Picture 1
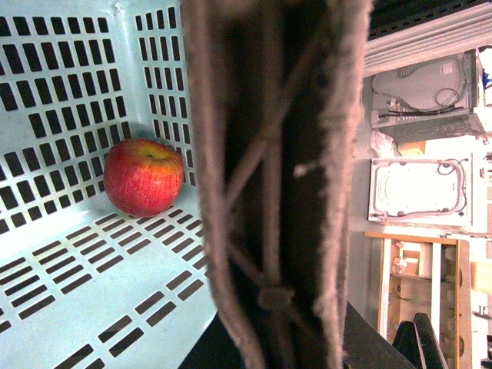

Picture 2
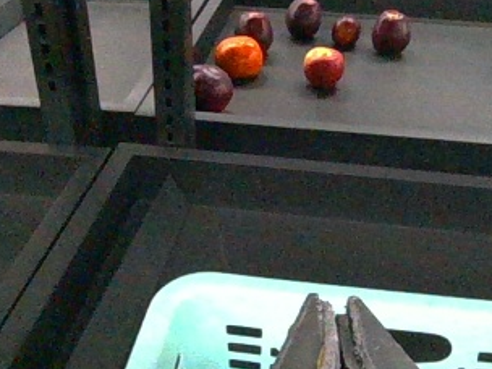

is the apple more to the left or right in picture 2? Right
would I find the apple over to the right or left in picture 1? Left
